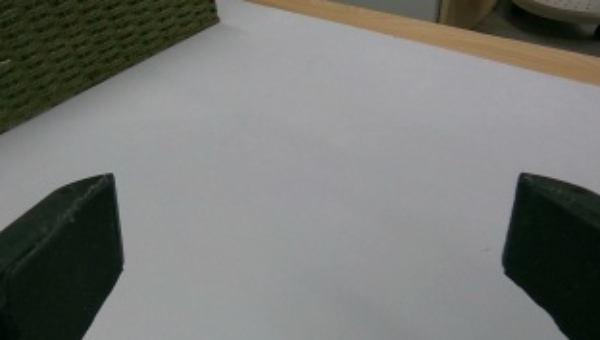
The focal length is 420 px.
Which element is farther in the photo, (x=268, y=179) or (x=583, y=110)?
(x=583, y=110)

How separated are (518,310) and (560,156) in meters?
0.14

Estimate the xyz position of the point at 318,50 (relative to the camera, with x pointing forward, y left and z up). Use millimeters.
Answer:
(460, -20, 131)

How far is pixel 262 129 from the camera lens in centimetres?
36.1

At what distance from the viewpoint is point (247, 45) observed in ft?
1.59

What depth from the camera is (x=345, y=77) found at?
0.41m

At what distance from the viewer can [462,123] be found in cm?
34.7

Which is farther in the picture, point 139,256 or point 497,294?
point 139,256

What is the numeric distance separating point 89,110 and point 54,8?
0.329 feet

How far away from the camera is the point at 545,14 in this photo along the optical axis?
1.64m

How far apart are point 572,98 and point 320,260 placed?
265 mm

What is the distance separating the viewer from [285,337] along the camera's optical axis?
22.4 cm

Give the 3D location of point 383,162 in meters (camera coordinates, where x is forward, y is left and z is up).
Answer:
(0.320, -0.063, 0.006)

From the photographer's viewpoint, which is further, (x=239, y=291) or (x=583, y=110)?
(x=583, y=110)

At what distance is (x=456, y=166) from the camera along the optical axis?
0.31 m

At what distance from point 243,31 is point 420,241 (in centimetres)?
36.0

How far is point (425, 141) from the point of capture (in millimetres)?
334

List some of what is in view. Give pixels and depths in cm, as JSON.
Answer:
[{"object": "basket", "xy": [43, 39], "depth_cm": 38.3}]
